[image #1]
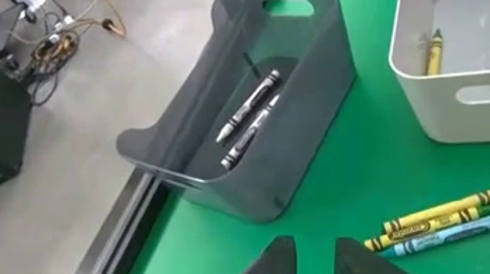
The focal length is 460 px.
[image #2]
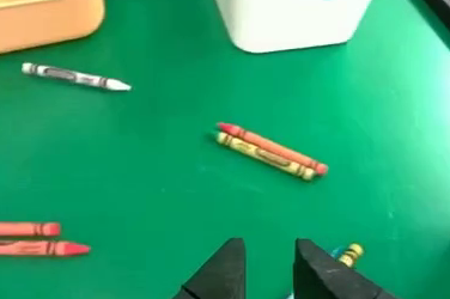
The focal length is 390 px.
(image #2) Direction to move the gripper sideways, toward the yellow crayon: right.
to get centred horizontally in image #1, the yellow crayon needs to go left.
